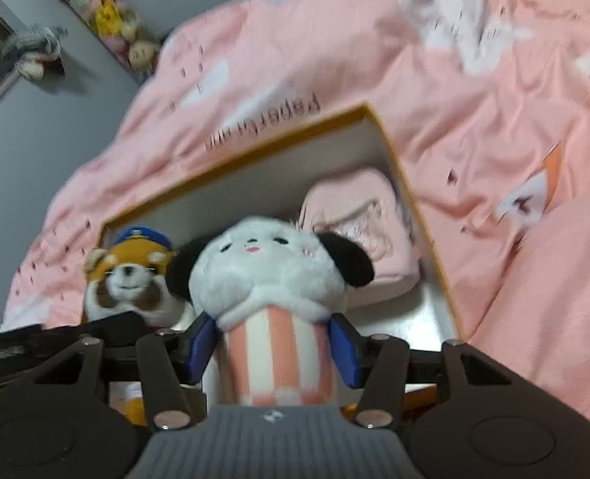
Query: How far from the camera would you say point (536,336) is?
Result: Seen from the camera, point (536,336) lies at a depth of 16.5 centimetres.
Query: How far from the camera would you say point (482,224) is?
Result: Seen from the camera, point (482,224) lies at a depth of 26.3 centimetres.
Query: How far from the camera would you say point (87,74) is?
Result: Seen from the camera, point (87,74) lies at a depth of 148.7 centimetres.
Query: How far from the camera would you say point (371,319) is?
Result: Seen from the camera, point (371,319) lies at a depth of 28.2 centimetres.
Query: How far from the camera would you say point (15,282) is?
Result: Seen from the camera, point (15,282) lies at a depth of 49.8 centimetres.
Query: How far from the camera would you say point (403,136) is?
Result: Seen from the camera, point (403,136) lies at a depth of 34.4 centimetres.
Query: Is point (435,187) less than 20 centimetres away from where the picture was taken?
Result: No
Query: Q: distance between point (403,136) and point (15,282)?
Result: Taking depth into account, point (403,136) and point (15,282) are 69.7 centimetres apart.
